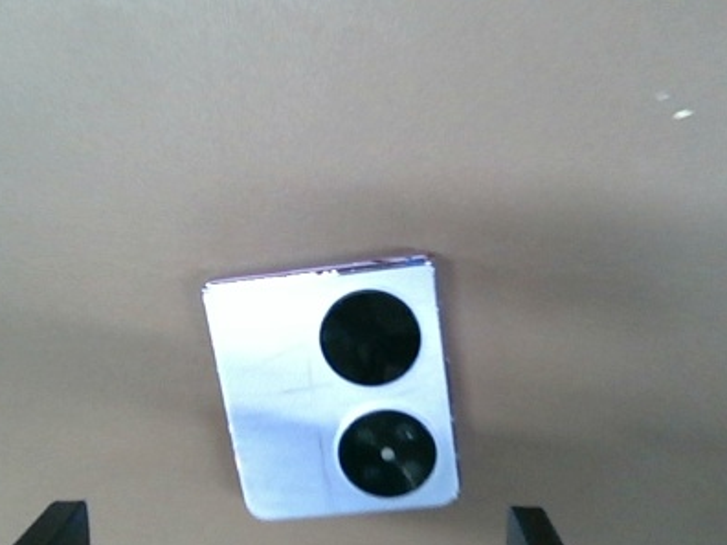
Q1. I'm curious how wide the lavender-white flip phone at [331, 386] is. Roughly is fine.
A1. Approximately 7 cm.

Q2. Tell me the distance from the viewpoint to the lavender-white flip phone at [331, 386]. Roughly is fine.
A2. Approximately 23 cm.

